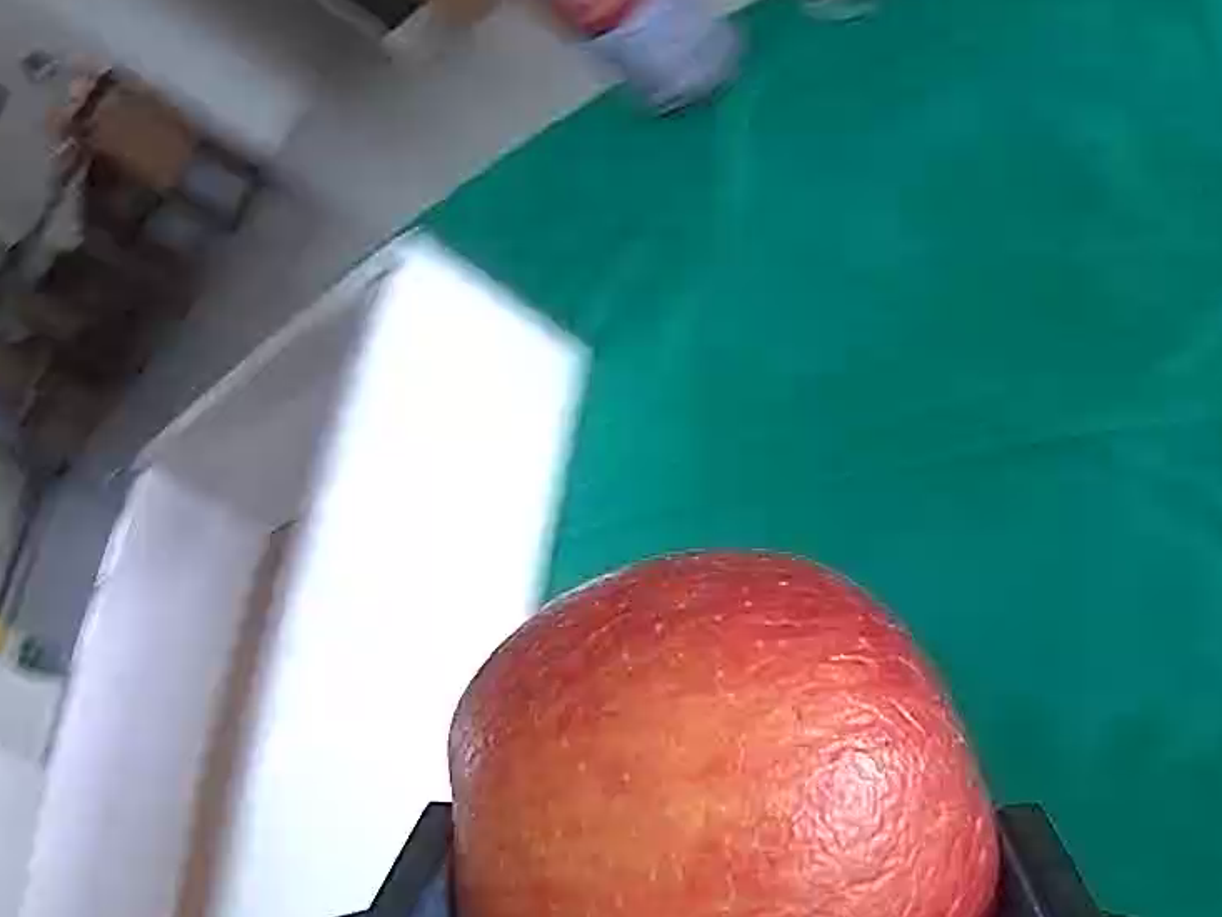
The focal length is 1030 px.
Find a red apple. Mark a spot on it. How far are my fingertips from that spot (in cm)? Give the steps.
Where the fingertips would meet: pixel (736, 841), depth ≈ 12.9 cm
Red apple: pixel (726, 846), depth ≈ 8.8 cm
Forward = object depth − fingertip depth = 8.8 − 12.9 = -4.1 cm
Right of the fingertips ≈ -0.1 cm
Down from the fingertips ≈ -1.1 cm
Total distance = √(forward² + right² + down²) = √((-4.1)² + (-0.1)² + (-1.1)²) = 4.2 cm
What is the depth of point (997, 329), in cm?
29.4
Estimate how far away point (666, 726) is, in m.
0.093
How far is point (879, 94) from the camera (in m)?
0.381
